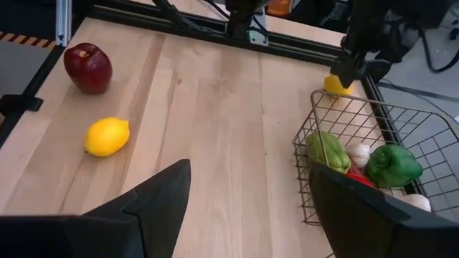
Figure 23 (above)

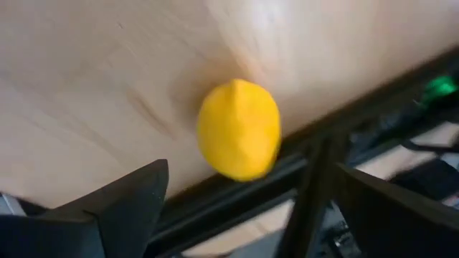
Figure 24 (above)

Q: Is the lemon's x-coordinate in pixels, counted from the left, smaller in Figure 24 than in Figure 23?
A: no
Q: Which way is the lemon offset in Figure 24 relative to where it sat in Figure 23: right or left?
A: right
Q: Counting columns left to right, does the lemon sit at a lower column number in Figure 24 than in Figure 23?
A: no
